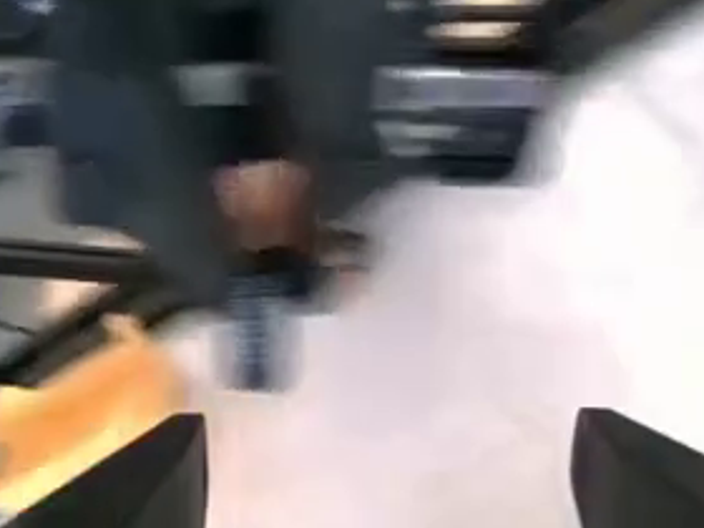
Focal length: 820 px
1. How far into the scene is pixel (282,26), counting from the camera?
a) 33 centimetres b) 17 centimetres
b)
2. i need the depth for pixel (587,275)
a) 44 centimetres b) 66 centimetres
a)
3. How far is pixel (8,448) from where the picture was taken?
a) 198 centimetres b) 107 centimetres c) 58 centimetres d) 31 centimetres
c)
